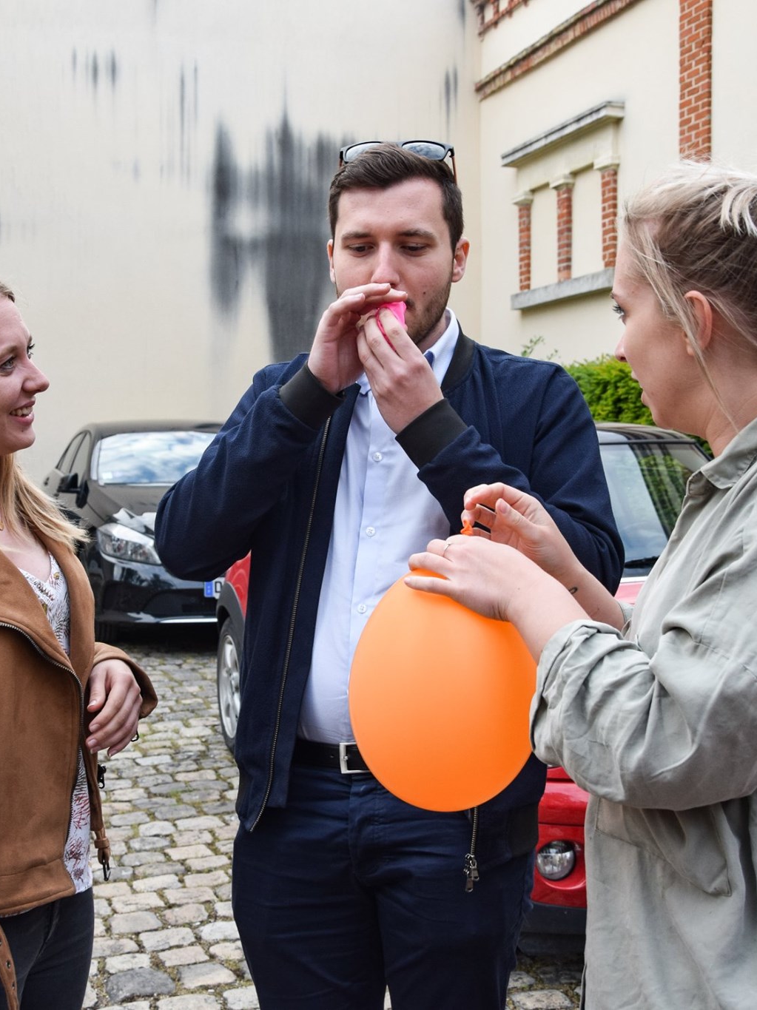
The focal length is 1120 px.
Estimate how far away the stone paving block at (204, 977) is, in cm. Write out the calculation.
Opposite edges: (179, 980), (233, 973)
Physical size: about 18.3 cm
Apparent size = sqrt((233 - 179)^2 + (980 - 973)^2) = 54 px
Depth = focal length * physical size / apparent size = 1120 * 18.3 / 54 = 379.6 cm
